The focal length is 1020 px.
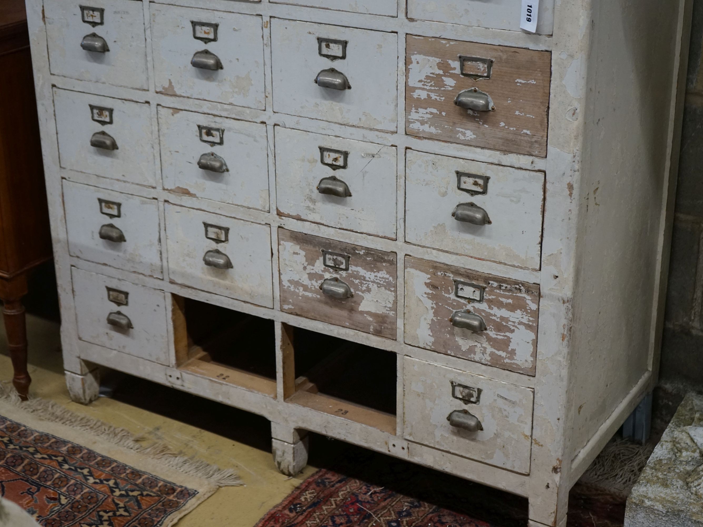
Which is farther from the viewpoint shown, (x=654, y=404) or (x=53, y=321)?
(x=53, y=321)

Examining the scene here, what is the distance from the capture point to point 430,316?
2339 mm

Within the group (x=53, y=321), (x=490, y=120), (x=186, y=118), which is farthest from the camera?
(x=53, y=321)

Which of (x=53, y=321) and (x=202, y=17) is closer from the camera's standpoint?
(x=202, y=17)

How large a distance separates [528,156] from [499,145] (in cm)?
7

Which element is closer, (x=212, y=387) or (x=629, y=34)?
(x=629, y=34)

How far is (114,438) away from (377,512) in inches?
32.2

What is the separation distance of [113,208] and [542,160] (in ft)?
4.02

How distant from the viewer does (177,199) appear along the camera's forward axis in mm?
2620

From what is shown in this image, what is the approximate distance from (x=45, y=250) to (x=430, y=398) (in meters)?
1.32

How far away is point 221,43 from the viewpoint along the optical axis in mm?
2394

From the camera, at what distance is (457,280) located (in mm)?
2272

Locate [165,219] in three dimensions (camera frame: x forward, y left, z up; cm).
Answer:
(266, 49, 11)

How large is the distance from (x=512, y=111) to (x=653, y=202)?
2.08 feet

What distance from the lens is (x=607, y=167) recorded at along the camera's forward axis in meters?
2.18

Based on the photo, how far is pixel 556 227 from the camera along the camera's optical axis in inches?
82.5

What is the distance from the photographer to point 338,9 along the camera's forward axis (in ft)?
7.20

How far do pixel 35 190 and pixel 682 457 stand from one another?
6.25 ft

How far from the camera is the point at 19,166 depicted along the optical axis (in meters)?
2.88

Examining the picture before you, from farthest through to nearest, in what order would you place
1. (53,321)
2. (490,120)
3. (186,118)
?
1. (53,321)
2. (186,118)
3. (490,120)

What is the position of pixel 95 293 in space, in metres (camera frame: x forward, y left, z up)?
(2.89, 0.73, -0.09)

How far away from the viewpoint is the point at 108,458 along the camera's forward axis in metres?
2.80

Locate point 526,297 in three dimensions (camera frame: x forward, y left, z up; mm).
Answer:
(2197, -378, -74)
